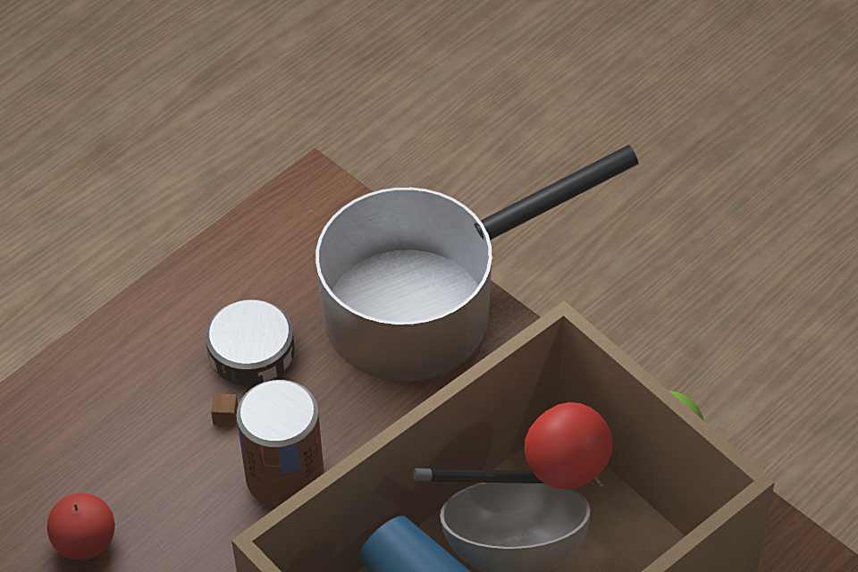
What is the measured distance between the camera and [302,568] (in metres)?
1.912

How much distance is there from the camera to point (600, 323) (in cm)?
296.3

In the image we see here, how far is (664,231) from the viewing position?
10.043 ft

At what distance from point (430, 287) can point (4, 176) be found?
1143mm

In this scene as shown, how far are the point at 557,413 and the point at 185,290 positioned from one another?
19.21 inches

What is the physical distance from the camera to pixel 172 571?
1.997 m

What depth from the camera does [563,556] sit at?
1.849 m

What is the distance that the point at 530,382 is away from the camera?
6.549ft

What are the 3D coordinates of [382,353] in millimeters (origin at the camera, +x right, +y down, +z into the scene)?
(-44, 65, 2092)

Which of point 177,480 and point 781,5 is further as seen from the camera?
point 781,5

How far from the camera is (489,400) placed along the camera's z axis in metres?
1.962

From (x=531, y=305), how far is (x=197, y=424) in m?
0.964

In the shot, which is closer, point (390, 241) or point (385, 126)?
point (390, 241)

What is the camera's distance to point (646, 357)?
2.927 meters

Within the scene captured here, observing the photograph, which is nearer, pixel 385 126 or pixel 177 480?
pixel 177 480

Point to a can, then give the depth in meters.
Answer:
[249, 342], 2.114 meters

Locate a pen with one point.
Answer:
(475, 475)

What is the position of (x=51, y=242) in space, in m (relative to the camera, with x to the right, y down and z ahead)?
(-0.531, -0.061, 3.065)

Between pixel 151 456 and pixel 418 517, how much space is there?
268 millimetres
